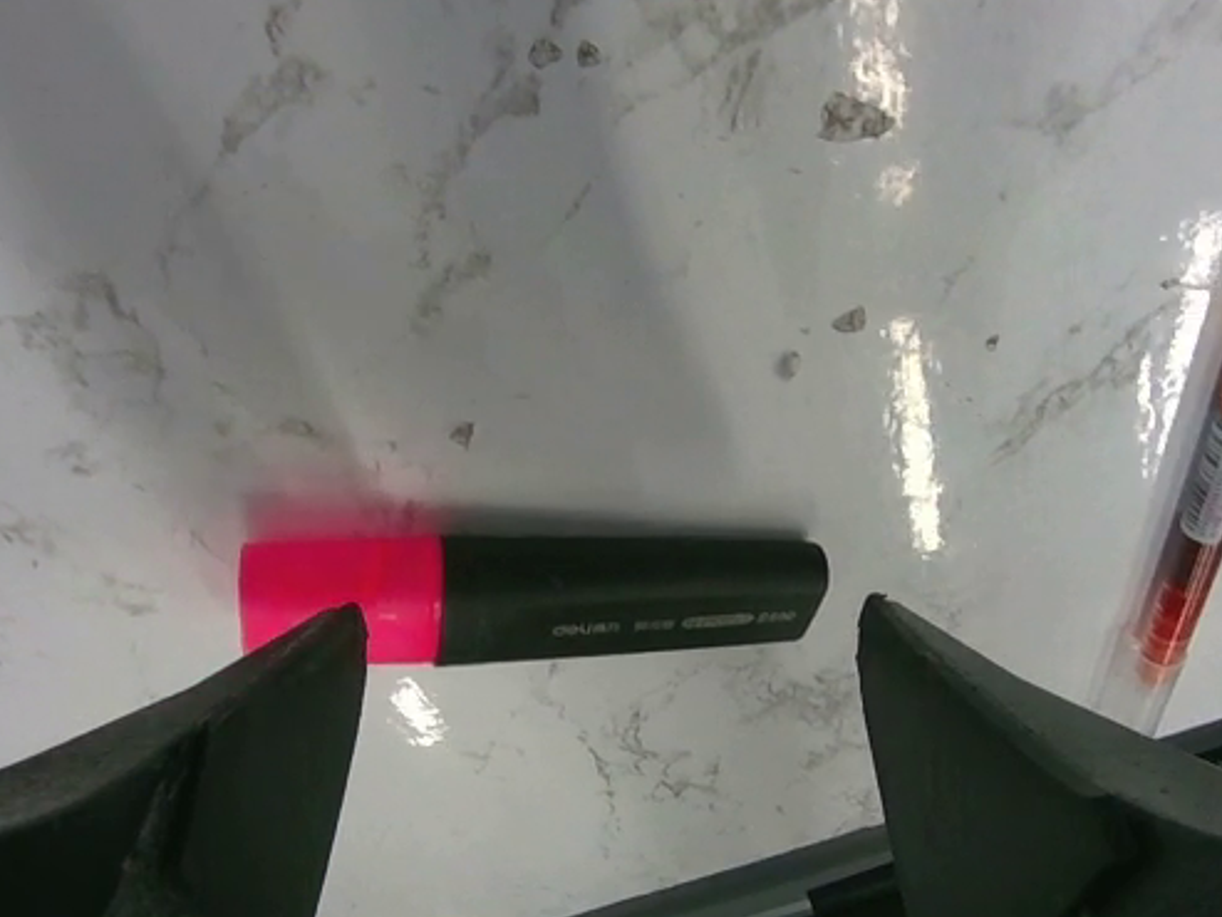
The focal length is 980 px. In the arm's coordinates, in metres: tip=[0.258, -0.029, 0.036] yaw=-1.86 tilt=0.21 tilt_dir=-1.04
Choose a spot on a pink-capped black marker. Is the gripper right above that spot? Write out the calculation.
Pink-capped black marker: pixel (447, 598)
Where the gripper would land: (583, 493)
Error right in the image ≈ -0.025 m
Error up in the image ≈ -0.006 m
Image right, in the arm's axes = (cos(yaw), sin(yaw)) = (cos(-1.86), sin(-1.86)) = (-0.285, -0.958)
Image up, in the arm's axes = (-sin(yaw), cos(yaw)) = (0.958, -0.285)
Move = error right × image right + error up × image up = -0.025 × (-0.285, -0.958) + (-0.006) × (0.958, -0.285) = (0.001, 0.026) m
Goal = tip + move = (0.258, -0.029) + (0.001, 0.026) = (0.259, -0.003) m
Length of the move = √(0.001² + 0.026²) = 0.026 m
Lined up (within 0.02 m)? 0.026 ≥ 0.02, so no
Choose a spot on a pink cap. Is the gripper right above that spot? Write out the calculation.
Pink cap: pixel (293, 578)
Where the gripper would land: (583, 493)
Error right in the image ≈ -0.050 m
Error up in the image ≈ 0.000 m
Image right, in the arm's axes = (cos(yaw), sin(yaw)) = (cos(-1.86), sin(-1.86)) = (-0.285, -0.958)
Image up, in the arm's axes = (-sin(yaw), cos(yaw)) = (0.958, -0.285)
Move = error right × image right + error up × image up = -0.050 × (-0.285, -0.958) + 0.000 × (0.958, -0.285) = (0.014, 0.048) m
Goal = tip + move = (0.258, -0.029) + (0.014, 0.048) = (0.272, 0.019) m
Length of the move = √(0.014² + 0.048²) = 0.050 m
Lined up (within 0.02 m)? 0.050 ≥ 0.02, so no
